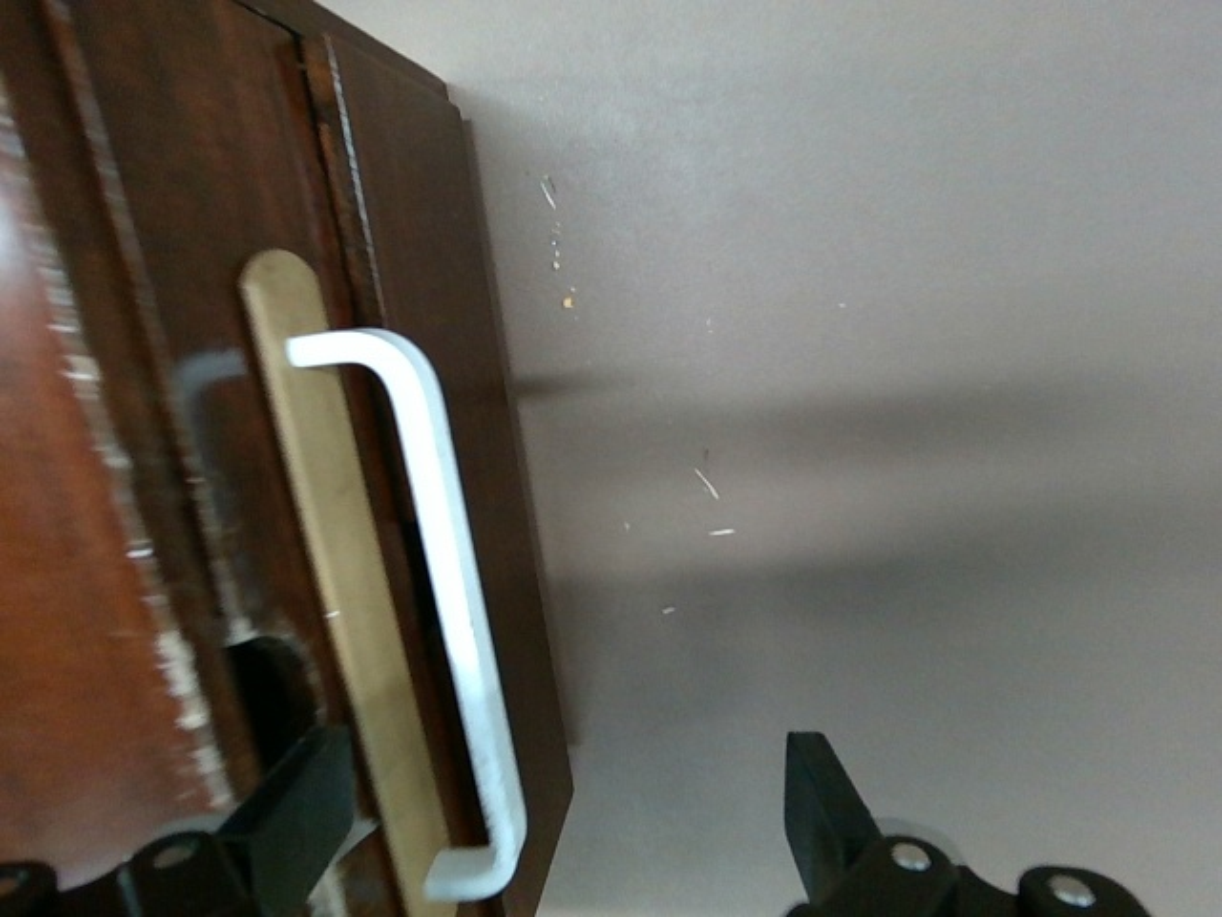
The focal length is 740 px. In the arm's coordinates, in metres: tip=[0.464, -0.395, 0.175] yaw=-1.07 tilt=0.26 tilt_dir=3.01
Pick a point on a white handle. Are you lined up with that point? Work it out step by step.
White handle: pixel (468, 874)
Where the gripper would land: (657, 482)
Error right in the picture ≈ -0.036 m
Error up in the picture ≈ -0.062 m
Picture right, in the arm's axes = (cos(yaw), sin(yaw)) = (cos(-1.07), sin(-1.07)) = (0.480, -0.877)
Picture up, in the arm's axes = (-sin(yaw), cos(yaw)) = (0.877, 0.480)
Move = error right × picture right + error up × picture up = -0.036 × (0.480, -0.877) + (-0.062) × (0.877, 0.480) = (-0.072, 0.002) m
New position = tip + move = (0.464, -0.395) + (-0.072, 0.002) = (0.392, -0.393) m
Length of the move = √((-0.072)² + 0.002²) = 0.072 m
Lined up (within 0.02 m)? 0.072 ≥ 0.02, so no
